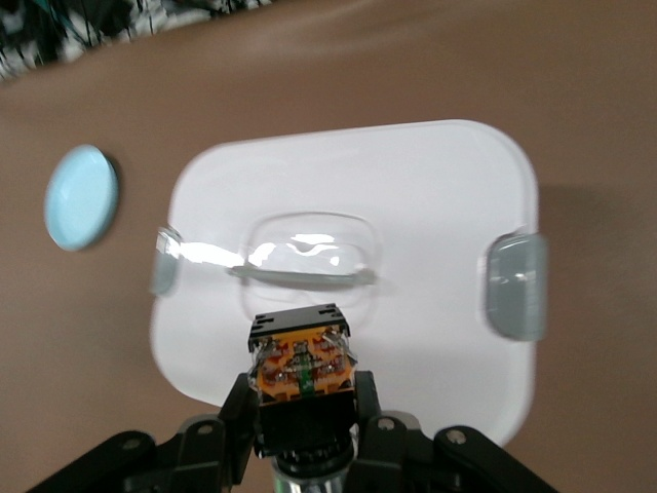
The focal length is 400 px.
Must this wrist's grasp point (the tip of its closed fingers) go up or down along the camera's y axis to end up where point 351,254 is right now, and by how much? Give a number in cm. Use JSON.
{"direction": "up", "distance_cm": 5.5}

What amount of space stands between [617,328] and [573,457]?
120mm

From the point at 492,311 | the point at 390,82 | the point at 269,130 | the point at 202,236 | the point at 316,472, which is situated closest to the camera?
the point at 316,472

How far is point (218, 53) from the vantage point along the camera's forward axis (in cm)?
62.7

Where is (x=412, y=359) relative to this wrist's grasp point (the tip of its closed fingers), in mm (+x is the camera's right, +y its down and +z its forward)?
(66, 16, 104)

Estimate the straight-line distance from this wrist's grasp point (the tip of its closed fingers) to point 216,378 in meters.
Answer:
0.203

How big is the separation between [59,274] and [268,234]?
59.2 centimetres

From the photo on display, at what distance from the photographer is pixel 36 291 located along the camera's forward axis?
2.450 ft

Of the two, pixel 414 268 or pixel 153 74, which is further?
pixel 153 74

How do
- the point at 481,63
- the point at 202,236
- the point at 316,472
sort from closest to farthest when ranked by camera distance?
the point at 316,472, the point at 202,236, the point at 481,63

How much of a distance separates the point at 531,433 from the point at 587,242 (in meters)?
0.184

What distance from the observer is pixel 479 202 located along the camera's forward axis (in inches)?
10.44

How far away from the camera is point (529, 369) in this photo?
244 millimetres

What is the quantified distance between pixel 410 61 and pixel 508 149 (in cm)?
26.8

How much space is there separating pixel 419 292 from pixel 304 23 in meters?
0.453

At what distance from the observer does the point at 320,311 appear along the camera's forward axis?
0.156 metres

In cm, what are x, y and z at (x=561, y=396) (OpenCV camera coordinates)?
(20.8, 13.5, 35.7)

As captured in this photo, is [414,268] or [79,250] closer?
[414,268]

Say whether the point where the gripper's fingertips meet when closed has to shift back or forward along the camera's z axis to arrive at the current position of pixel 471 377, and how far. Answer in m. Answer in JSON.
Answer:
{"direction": "forward", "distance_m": 0.086}

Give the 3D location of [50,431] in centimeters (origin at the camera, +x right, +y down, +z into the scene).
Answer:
(-47.0, 30.8, 65.9)

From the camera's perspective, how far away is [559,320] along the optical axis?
1.203 feet

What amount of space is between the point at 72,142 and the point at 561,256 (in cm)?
86.0

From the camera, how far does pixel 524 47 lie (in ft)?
1.386

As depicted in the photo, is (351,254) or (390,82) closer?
(351,254)

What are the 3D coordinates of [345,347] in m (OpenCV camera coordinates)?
(0.005, 0.034, 0.137)

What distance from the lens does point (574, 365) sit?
35.6 cm

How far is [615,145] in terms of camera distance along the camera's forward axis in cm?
37.1
